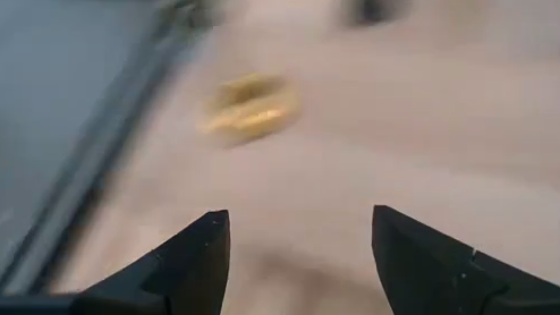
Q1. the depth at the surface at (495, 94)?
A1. Around 264 millimetres

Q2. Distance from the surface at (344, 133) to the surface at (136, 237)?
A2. Around 302 millimetres

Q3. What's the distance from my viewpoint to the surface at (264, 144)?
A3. Around 290 millimetres

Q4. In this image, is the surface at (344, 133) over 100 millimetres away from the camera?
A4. Yes

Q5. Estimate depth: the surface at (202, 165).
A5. Around 293 millimetres

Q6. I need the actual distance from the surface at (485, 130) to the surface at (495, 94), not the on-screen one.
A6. Around 31 millimetres

